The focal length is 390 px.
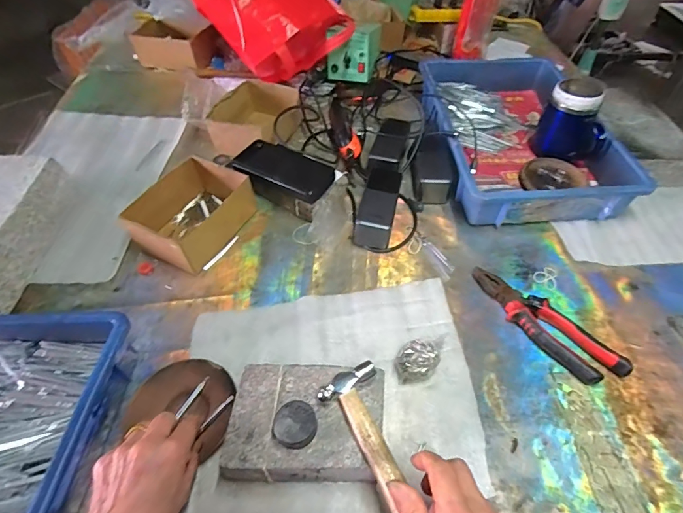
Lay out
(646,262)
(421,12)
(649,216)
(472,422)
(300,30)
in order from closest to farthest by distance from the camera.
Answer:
(472,422) < (646,262) < (649,216) < (300,30) < (421,12)

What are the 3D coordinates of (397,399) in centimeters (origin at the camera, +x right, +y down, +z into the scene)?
(6.6, 16.5, 44.8)

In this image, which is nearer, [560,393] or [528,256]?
[560,393]

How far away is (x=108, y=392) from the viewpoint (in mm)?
439

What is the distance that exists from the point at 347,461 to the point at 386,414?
0.092 metres

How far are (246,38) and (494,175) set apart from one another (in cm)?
54.1

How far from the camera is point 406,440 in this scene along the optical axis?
0.421 meters

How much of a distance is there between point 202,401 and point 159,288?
18.5cm

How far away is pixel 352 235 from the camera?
60.1 cm

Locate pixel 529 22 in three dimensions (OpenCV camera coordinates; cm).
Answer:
(56.7, -70.2, 114.0)

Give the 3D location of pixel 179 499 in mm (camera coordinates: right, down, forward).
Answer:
(-138, 209, 350)

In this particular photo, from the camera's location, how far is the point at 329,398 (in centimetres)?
38.6

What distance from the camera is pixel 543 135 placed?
69.8 cm

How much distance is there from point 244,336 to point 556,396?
38.5 cm

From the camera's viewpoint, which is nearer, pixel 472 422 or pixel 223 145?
pixel 472 422

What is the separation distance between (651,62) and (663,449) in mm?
2330

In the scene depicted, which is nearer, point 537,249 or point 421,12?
point 537,249

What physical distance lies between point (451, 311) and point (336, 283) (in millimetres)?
164

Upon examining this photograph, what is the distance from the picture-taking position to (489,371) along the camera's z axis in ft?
1.543

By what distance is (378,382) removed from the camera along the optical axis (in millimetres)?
402

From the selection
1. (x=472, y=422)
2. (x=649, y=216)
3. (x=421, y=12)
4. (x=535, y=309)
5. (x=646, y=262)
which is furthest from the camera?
(x=421, y=12)

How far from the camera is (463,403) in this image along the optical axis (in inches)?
17.42

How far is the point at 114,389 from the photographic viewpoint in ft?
1.480
